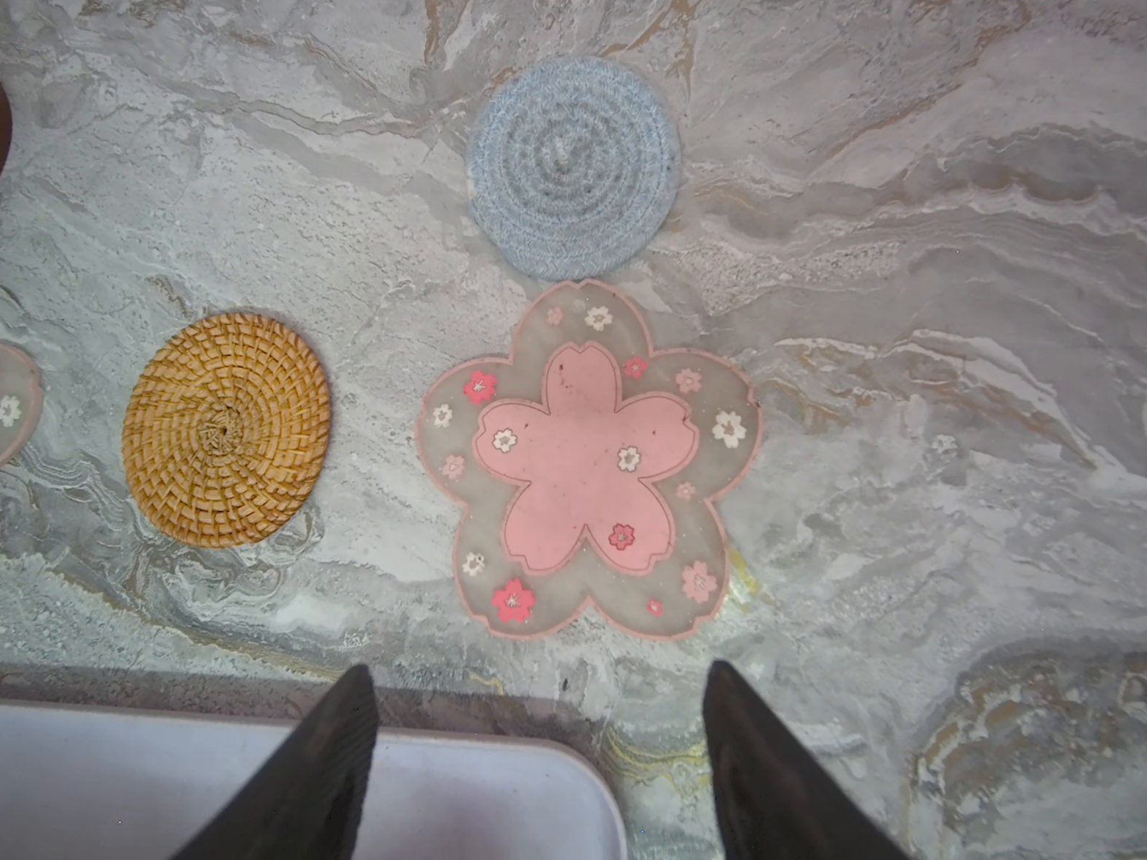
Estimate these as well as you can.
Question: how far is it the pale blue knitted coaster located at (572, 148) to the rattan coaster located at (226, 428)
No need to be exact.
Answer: ~8 inches.

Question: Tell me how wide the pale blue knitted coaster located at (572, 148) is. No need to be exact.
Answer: ~4 inches.

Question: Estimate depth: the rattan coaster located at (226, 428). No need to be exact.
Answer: ~9 inches.

